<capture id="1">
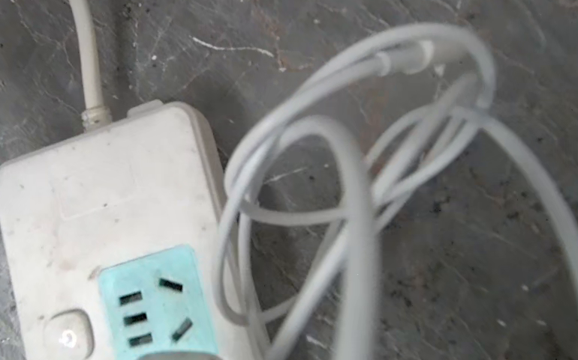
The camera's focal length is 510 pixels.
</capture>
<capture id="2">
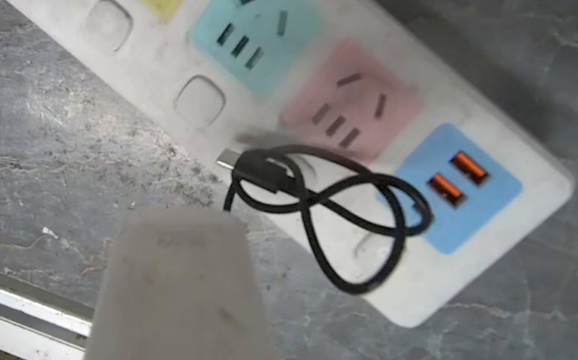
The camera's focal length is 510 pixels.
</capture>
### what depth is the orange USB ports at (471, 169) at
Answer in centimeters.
18.7 centimeters

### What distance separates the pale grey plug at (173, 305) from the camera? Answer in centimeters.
8.7 centimeters

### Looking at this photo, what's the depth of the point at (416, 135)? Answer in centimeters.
18.2 centimeters

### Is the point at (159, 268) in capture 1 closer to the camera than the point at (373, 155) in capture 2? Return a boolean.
true

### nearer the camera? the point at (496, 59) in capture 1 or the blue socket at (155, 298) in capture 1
the blue socket at (155, 298) in capture 1

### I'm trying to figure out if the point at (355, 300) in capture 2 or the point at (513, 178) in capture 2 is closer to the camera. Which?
the point at (513, 178) in capture 2

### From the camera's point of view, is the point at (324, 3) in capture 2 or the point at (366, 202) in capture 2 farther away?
the point at (366, 202) in capture 2

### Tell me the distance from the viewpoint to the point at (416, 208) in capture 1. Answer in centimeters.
19.1 centimeters

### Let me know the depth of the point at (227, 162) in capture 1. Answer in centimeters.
19.2 centimeters

